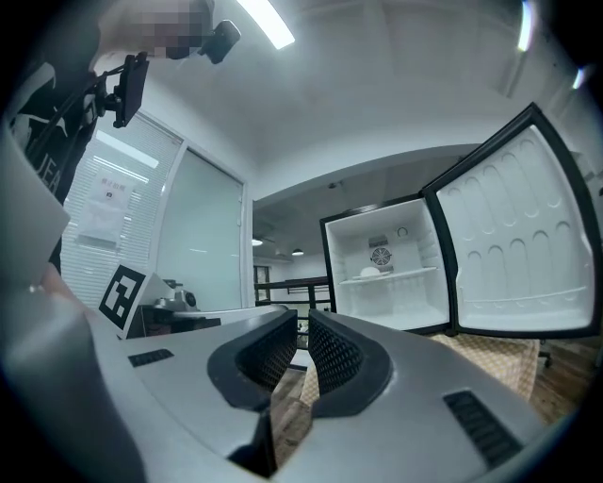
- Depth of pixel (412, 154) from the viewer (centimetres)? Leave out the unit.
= 127
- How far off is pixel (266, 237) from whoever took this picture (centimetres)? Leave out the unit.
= 419
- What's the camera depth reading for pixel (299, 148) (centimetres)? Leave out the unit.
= 188
